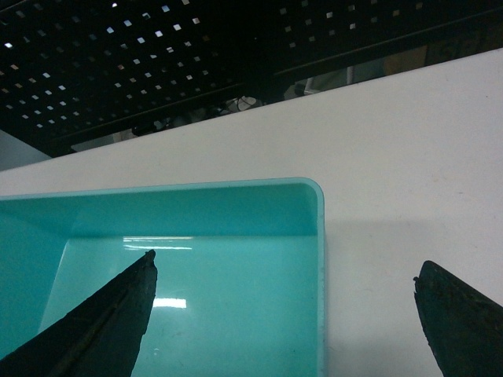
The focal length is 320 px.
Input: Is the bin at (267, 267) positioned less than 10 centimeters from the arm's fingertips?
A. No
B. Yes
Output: A
